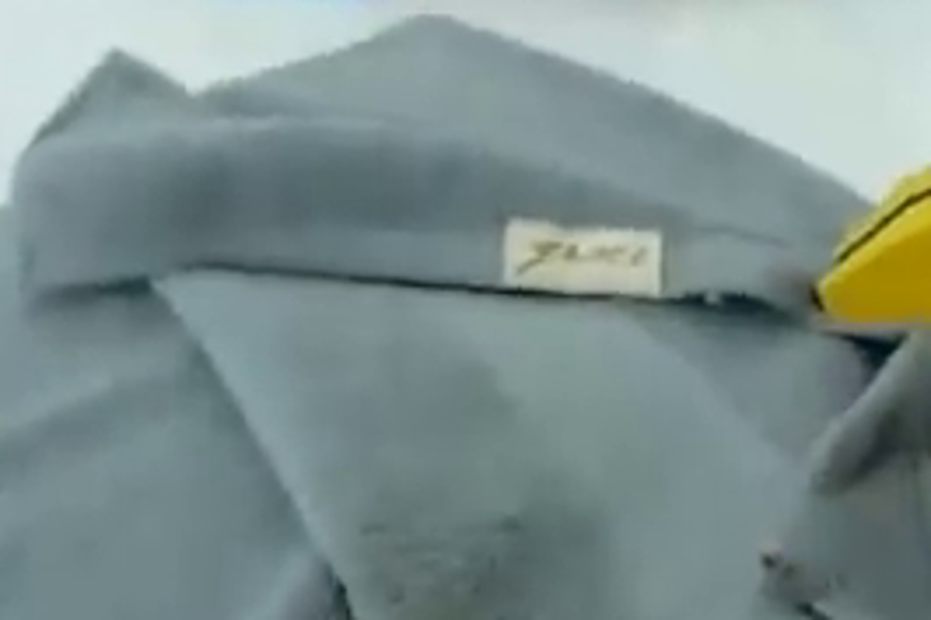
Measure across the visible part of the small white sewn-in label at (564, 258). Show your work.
Real size ≈ 4.2 cm
Opposite edges: (507, 254), (660, 267)
Apparent size = √((660 - 507)² + (267 - 254)²) = 154 px
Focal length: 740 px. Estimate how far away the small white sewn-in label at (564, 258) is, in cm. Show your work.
Depth = focal length · real size / apparent size = 740 · 4.2 / 154 = 20.2 cm
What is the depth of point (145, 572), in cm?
14.5
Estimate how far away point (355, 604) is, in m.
0.131
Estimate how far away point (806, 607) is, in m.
0.124
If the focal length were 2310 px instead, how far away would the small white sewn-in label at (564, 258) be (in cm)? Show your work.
Depth = focal length · real size / apparent size = 2310 · 4.2 / 154 = 63.0 cm
